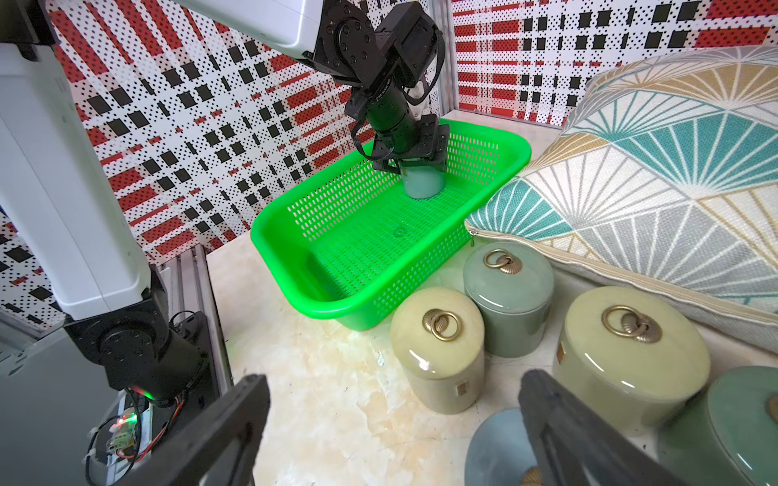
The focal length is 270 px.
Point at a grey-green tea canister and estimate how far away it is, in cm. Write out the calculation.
Position in the image: (423, 184)
Edge pixels: (403, 183), (445, 181)
Size in pixels = sqrt((445 - 403)**2 + (183 - 181)**2) = 42 px
Actual size ~ 7.5 cm
Depth = focal length * actual size / size in pixels = 270 * 7.5 / 42 = 48.2 cm
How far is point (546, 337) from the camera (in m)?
0.29
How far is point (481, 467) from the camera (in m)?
0.16
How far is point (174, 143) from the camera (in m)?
0.47
